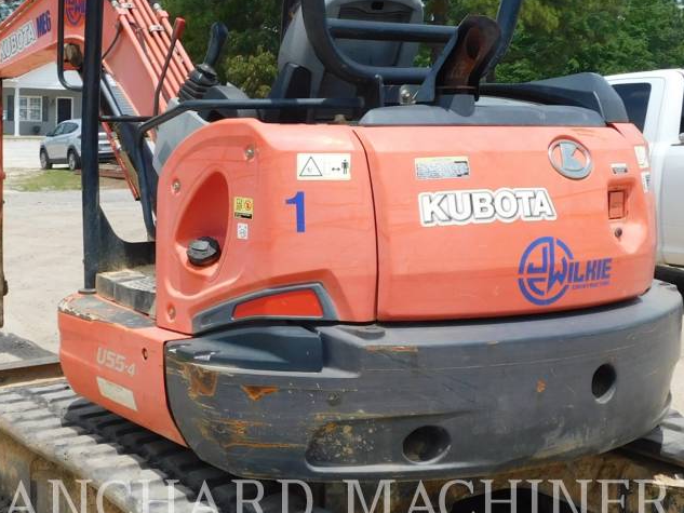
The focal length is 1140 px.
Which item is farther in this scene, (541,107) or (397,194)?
(541,107)

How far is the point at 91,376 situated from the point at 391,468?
4.39ft

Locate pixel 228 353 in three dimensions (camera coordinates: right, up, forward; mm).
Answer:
(-335, -286, 3348)

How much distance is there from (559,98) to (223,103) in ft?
4.06

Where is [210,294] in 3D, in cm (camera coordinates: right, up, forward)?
(-40, -11, 343)

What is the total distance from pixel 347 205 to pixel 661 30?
73883 mm

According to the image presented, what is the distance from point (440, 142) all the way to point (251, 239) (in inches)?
25.0

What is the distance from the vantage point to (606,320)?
11.9 ft

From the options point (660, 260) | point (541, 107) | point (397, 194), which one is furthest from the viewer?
point (660, 260)

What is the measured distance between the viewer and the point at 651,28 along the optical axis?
69.4m

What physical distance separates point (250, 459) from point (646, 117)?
7478mm

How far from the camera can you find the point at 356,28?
12.8 feet

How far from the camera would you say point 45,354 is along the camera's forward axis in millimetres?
7571

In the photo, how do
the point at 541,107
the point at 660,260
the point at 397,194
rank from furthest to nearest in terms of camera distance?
the point at 660,260 > the point at 541,107 > the point at 397,194

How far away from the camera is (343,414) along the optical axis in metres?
3.25

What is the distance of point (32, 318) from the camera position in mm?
9100

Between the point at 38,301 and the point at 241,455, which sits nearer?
the point at 241,455

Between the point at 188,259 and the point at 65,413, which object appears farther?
the point at 65,413

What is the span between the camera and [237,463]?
335cm

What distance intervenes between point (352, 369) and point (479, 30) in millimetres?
1139

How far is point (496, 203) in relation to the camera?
3406 millimetres

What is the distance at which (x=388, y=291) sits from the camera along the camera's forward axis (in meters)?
3.29

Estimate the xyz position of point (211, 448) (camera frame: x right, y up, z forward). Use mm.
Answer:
(-392, -575, 3405)
